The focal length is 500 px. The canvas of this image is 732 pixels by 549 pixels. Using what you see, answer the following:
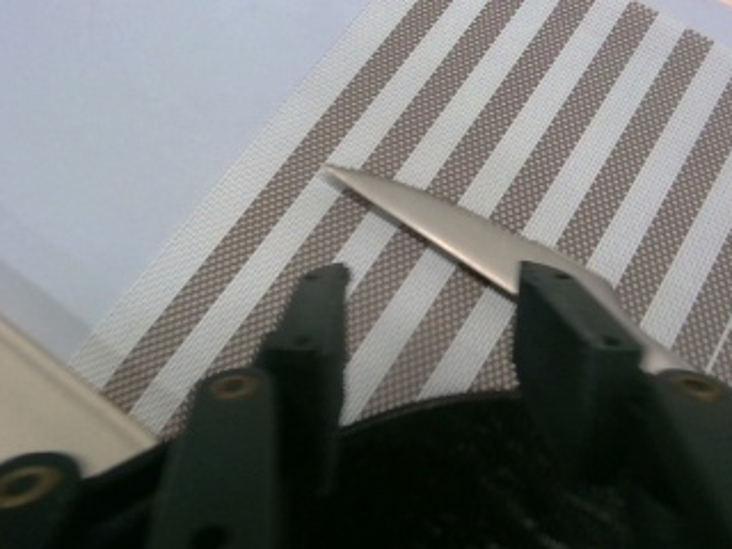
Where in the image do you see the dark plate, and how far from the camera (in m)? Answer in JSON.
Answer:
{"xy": [451, 458], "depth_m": 0.120}

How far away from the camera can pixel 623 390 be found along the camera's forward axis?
0.231 feet

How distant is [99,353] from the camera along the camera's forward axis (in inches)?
5.99

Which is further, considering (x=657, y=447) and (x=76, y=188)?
(x=76, y=188)

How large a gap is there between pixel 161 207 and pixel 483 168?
0.352 feet

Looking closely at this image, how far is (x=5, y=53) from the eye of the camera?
185mm

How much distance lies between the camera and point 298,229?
0.16 m

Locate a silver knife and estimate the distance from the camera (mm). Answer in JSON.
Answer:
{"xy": [428, 223], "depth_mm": 156}

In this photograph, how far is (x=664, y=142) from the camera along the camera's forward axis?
0.17m

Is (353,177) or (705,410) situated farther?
(353,177)

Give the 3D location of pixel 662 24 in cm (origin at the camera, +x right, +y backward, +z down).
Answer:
(11.1, -18.0, -9.4)

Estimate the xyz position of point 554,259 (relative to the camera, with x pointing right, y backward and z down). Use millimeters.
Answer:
(58, -151, -5)

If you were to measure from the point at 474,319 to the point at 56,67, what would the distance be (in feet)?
0.57

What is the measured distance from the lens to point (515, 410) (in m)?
0.12

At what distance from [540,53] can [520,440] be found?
5.38 inches

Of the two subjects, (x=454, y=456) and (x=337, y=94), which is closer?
(x=454, y=456)

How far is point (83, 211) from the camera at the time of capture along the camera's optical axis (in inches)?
6.54

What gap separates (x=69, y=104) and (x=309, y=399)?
0.532 ft

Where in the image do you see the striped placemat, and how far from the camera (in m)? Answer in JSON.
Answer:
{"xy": [614, 138], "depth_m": 0.167}

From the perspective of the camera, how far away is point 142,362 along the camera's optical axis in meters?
0.15
